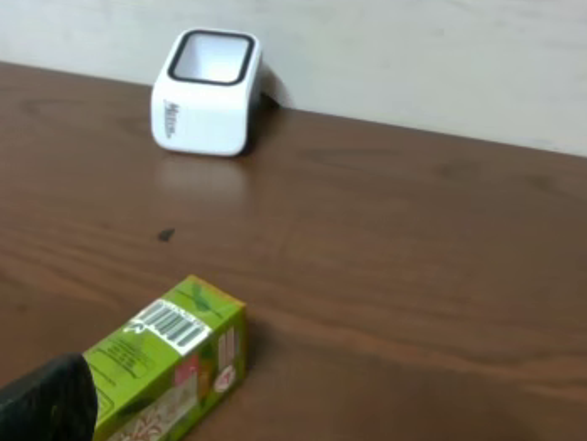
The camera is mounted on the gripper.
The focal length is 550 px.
1. Which way, and how far, should the hand shift sideways to be centered on the green box at (167, 362)?
80mm left
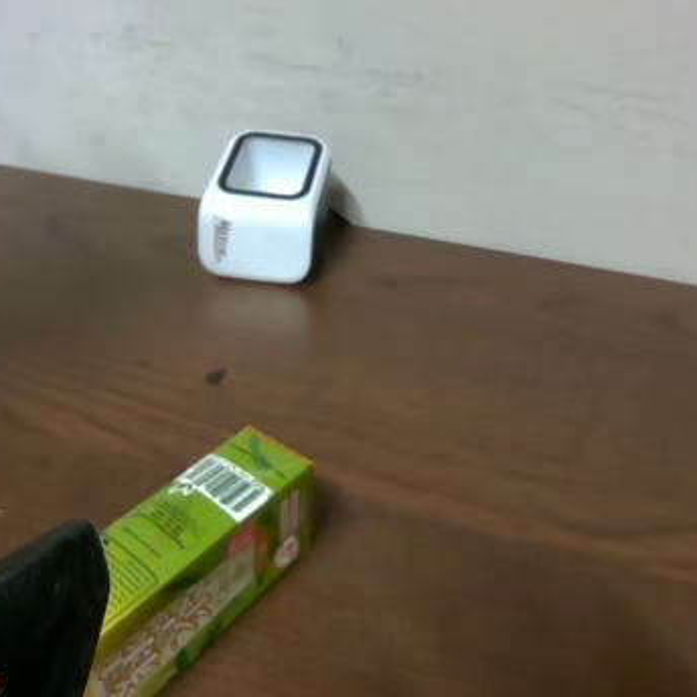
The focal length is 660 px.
2. Which way, and how far, should the hand shift sideways to be centered on the white scanner at (264, 193)?
121mm left
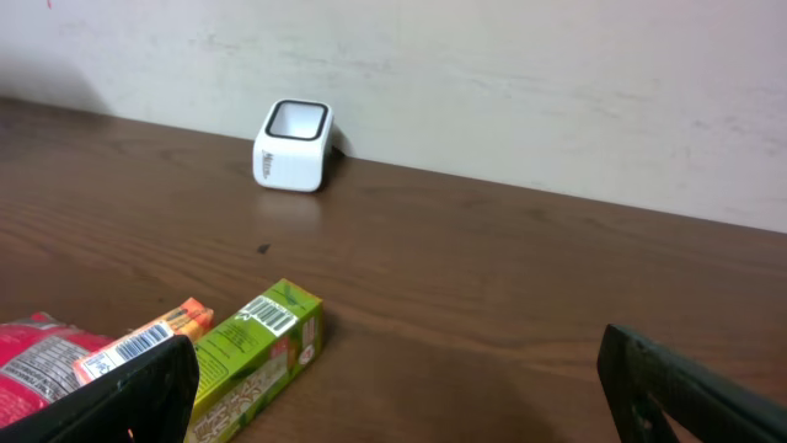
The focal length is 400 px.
3. Which way, and how far, should the hand shift sideways to be centered on the barcode at (268, 313)?
75mm left
